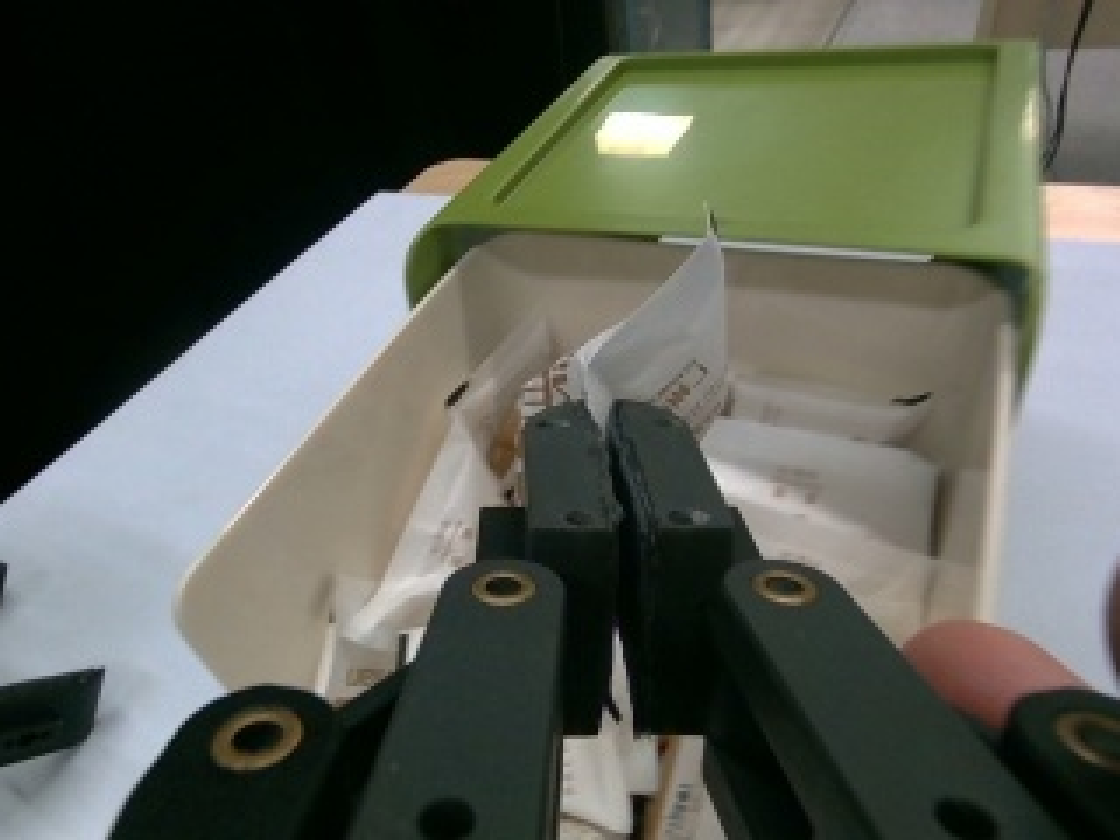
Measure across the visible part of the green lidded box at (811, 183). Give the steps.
Physical size ≈ 13.9 cm
Opposite edges: (505, 147), (1040, 211)
Apparent size = √((1040 − 505)² + (211 − 147)²) = 539 px
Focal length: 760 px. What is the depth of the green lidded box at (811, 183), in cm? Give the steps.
Distance from the camera = focal length × physical size / apparent size = 760 × 13.9 / 539 = 19.6 cm
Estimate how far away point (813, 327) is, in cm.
18.8
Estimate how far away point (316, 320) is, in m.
0.42
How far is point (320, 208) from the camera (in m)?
1.15
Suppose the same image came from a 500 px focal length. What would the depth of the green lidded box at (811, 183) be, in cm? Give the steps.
Distance from the camera = focal length × physical size / apparent size = 500 × 13.9 / 539 = 12.9 cm
